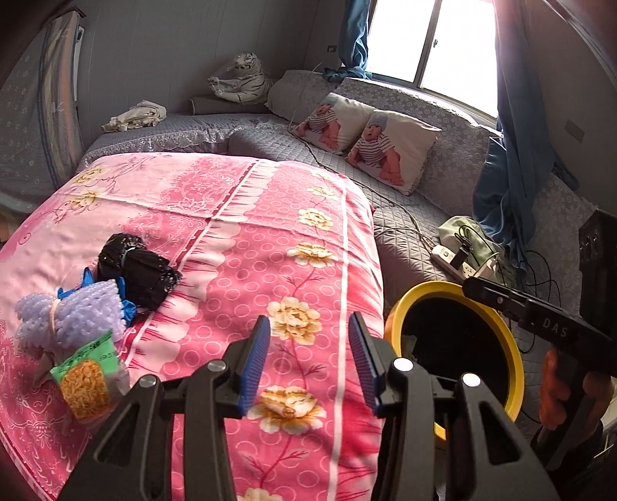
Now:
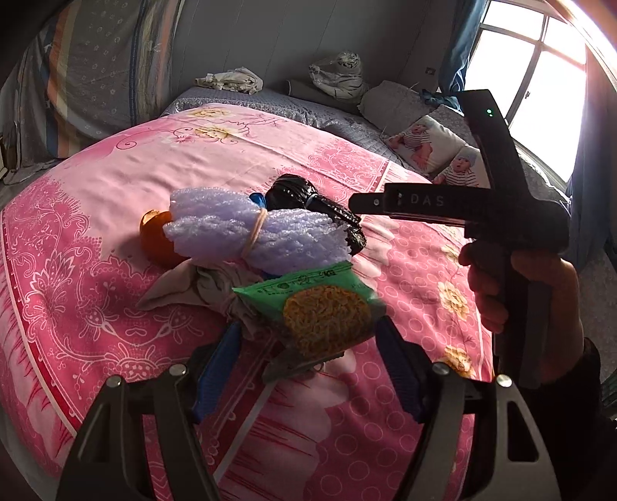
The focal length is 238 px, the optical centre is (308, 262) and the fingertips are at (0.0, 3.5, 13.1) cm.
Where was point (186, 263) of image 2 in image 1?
[44, 350]
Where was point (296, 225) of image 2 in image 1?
[76, 307]
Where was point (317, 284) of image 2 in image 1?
[83, 359]
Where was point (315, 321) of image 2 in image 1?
[74, 393]
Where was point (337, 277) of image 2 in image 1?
[96, 349]
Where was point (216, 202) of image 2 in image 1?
[33, 305]
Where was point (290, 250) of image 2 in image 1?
[72, 332]
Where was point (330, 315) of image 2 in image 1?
[81, 387]
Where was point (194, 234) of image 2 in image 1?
[27, 335]
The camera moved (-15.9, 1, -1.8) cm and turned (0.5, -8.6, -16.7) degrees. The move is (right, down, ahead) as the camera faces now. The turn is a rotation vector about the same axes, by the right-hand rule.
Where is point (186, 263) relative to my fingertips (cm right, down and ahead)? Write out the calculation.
Same point in image 1: (44, 350)
Lens distortion: too large to triangulate
Estimated depth ≈ 16.1 cm
Right of the camera ≈ -9.2 cm
Down from the camera ≈ 0.1 cm
From the fingertips = (right, down, depth) - fingertips = (-9.2, 0.1, 16.1) - (0.0, 3.5, 13.1) = (-9.2, -3.4, 3.0) cm
Between the fingers? no
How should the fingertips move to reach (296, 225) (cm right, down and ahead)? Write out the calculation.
Same point in image 1: (76, 307)
Lens distortion: too large to triangulate
Estimated depth ≈ 15.6 cm
Right of the camera = (x - centre x) × depth / focal length = (296 - 308) × 15.6 / 238 = -0.8 cm
Down from the camera = (y - centre y) × depth / focal length = (225 - 262) × 15.6 / 238 = -2.4 cm
From the fingertips = (right, down, depth) - fingertips = (-0.8, -2.4, 15.6) - (0.0, 3.5, 13.1) = (-0.8, -5.9, 2.5) cm
Between the fingers? no
